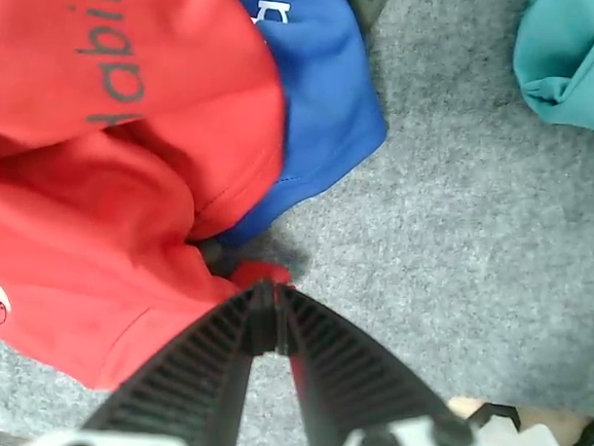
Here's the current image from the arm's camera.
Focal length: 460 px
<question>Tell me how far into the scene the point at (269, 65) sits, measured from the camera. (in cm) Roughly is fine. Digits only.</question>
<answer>17</answer>
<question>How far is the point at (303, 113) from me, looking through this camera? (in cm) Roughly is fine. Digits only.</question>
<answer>19</answer>
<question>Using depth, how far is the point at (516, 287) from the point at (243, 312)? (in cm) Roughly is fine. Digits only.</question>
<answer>17</answer>
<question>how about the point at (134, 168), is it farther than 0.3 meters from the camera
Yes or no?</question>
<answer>No.</answer>
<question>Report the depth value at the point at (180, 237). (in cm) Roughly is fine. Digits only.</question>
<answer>19</answer>
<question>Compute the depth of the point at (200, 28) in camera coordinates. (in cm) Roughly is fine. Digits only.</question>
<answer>16</answer>
